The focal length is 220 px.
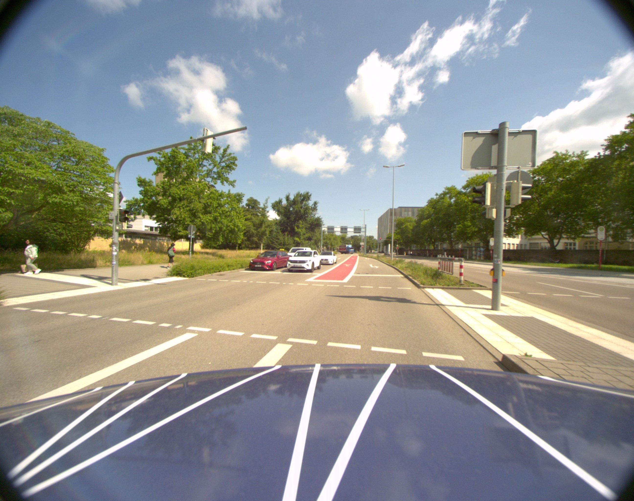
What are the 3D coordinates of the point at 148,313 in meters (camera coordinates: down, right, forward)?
(1.60, -4.51, 5.91)

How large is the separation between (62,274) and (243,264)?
30.4 ft

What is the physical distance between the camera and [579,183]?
107 ft

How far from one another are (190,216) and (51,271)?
11.9 m

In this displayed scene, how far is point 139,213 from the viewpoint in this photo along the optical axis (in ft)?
83.3

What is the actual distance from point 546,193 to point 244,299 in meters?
53.7

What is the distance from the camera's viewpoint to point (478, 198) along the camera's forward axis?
5.54 meters

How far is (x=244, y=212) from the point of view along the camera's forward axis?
42.5 meters

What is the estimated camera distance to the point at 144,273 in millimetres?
13117

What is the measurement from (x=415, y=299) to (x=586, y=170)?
1755 inches

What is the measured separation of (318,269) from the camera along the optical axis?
699 inches

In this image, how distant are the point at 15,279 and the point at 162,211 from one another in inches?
613

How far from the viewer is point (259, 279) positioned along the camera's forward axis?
12.4 metres

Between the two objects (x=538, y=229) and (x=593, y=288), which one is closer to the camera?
(x=593, y=288)

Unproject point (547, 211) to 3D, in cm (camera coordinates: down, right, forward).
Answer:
(-680, 3747, 3645)

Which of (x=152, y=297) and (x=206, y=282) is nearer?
(x=152, y=297)

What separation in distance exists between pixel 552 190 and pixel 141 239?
6179 cm

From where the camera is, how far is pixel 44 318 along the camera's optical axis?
5531 mm

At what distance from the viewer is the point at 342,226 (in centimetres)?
5514

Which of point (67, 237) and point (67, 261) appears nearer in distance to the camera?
point (67, 261)

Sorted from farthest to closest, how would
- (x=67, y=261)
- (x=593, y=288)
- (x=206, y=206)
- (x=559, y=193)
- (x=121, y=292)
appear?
(x=559, y=193)
(x=206, y=206)
(x=67, y=261)
(x=593, y=288)
(x=121, y=292)

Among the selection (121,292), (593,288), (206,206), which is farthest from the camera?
(206,206)

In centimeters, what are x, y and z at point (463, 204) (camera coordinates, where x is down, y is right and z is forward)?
(-1000, 3005, 4615)
